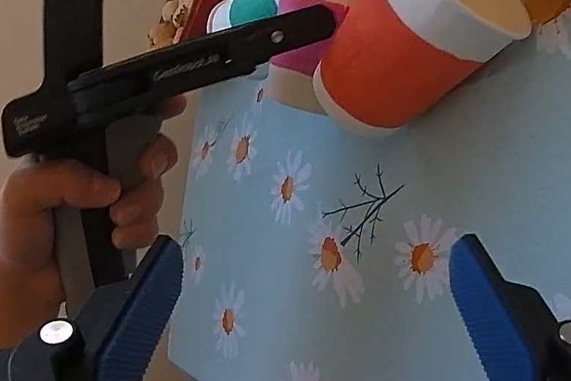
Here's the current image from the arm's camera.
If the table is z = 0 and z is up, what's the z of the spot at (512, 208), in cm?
0.0
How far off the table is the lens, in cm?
16.0
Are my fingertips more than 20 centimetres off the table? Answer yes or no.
No
